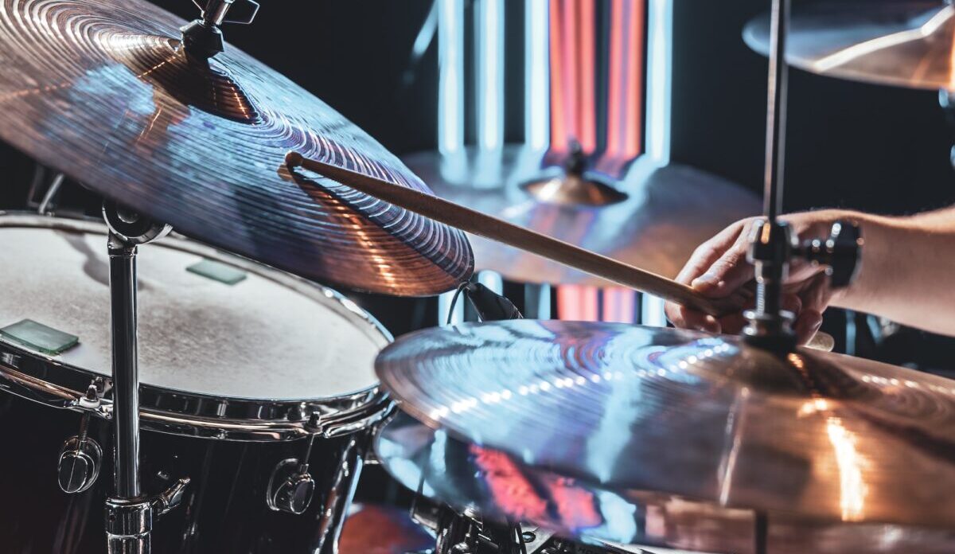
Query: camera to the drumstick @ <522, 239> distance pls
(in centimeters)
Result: Close to 98.0 centimeters.
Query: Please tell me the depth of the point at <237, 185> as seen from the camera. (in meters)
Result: I'd say 0.954 meters.
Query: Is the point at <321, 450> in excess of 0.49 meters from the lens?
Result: Yes.
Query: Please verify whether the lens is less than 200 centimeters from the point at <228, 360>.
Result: Yes.
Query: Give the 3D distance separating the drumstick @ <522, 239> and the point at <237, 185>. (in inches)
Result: Around 6.8 inches.
